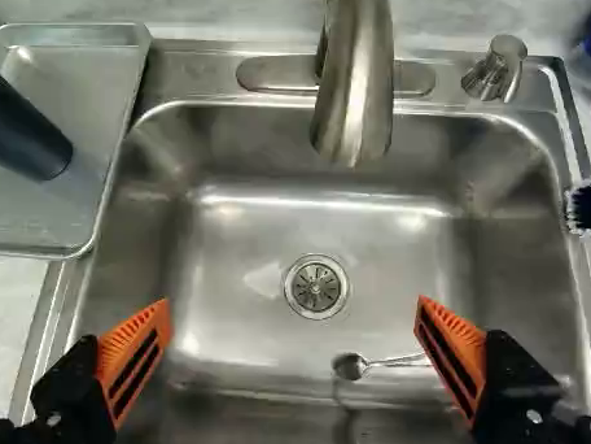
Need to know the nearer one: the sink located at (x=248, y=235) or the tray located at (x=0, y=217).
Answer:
tray
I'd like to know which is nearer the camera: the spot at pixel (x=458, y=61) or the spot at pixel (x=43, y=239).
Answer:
spot at pixel (x=43, y=239)
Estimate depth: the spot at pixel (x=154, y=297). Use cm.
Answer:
47.4
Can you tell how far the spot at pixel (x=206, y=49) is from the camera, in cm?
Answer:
43.9
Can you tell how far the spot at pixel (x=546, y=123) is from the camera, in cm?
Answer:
39.9
